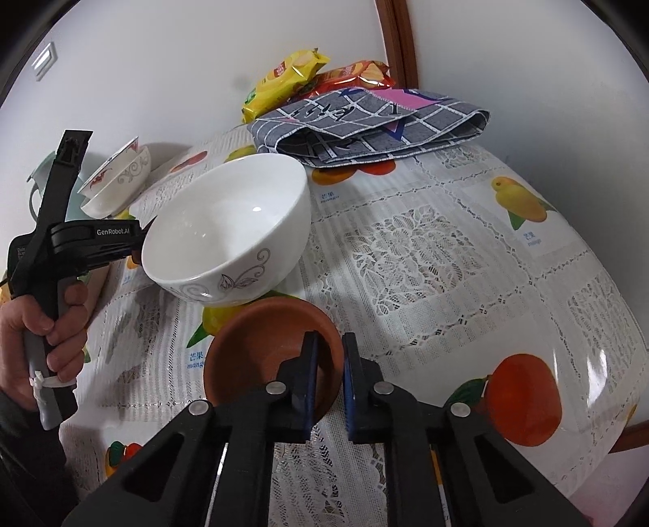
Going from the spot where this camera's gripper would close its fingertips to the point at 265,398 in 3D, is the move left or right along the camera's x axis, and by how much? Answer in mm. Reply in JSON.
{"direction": "left", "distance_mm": 22}

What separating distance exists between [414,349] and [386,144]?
0.651 feet

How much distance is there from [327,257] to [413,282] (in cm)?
6.2

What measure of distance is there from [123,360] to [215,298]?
138 millimetres

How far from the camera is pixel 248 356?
0.124 metres

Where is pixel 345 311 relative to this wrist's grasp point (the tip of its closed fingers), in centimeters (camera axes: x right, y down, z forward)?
(0.8, -1.6, 1.6)

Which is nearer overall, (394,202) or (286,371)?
(286,371)

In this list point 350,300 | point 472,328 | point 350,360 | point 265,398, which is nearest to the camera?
point 265,398

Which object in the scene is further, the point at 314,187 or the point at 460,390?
the point at 314,187

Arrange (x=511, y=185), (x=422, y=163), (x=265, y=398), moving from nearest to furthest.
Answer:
(x=265, y=398)
(x=511, y=185)
(x=422, y=163)

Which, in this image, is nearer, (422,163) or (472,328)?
(472,328)

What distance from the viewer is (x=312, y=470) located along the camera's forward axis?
0.315ft

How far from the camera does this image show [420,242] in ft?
0.526

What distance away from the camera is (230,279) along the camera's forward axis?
113mm

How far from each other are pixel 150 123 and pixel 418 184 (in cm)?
58.3

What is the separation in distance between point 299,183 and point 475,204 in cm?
13.6

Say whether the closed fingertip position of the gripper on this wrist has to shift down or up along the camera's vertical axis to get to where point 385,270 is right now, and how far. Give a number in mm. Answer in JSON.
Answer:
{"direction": "up", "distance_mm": 40}

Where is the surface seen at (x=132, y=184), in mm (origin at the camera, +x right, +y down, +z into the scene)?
(-364, -171, 332)

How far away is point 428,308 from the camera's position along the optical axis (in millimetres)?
131

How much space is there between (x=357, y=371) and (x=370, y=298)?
63 millimetres

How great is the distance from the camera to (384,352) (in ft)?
0.411

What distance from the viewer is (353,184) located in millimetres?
215

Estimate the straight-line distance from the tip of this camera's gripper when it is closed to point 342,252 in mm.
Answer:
69

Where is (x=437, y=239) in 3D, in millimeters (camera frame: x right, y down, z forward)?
(73, -25, 158)

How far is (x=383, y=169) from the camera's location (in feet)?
0.727

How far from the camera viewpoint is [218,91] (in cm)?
39.1

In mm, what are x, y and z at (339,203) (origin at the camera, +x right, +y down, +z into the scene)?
(9, -61, 205)
